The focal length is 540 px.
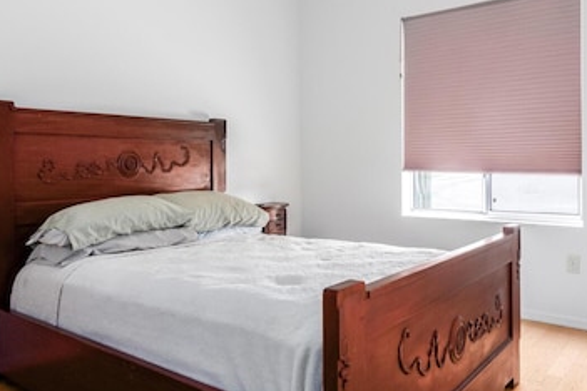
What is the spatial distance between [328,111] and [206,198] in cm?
160

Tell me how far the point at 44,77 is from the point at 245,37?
1.61 metres

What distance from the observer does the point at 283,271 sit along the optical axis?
2.05m

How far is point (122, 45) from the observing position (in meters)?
3.09

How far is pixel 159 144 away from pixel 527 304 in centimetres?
249

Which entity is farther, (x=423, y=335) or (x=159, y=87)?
(x=159, y=87)

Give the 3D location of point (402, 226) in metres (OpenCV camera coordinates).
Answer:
(0.78, 0.22, 3.91)

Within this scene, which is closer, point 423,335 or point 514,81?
point 423,335

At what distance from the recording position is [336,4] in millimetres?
4156

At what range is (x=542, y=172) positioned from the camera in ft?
11.0

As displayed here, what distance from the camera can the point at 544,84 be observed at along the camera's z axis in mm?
3301

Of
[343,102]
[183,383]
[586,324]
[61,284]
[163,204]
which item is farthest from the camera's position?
[343,102]

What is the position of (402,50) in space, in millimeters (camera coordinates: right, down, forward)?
(790, -1061, 3873)

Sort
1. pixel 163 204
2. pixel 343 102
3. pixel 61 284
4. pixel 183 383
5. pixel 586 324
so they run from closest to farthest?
pixel 183 383
pixel 61 284
pixel 163 204
pixel 586 324
pixel 343 102

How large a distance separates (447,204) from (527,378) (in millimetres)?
1528

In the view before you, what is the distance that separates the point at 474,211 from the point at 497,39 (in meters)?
1.17

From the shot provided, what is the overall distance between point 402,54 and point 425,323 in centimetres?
265

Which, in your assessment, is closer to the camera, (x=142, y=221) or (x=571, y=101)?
(x=142, y=221)

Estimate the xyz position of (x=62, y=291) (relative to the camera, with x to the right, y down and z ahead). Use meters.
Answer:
(-0.94, 0.39, 2.19)

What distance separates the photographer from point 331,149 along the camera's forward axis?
4262mm

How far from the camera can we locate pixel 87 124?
280 cm

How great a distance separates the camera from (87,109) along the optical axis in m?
2.92

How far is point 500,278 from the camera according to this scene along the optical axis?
2355mm
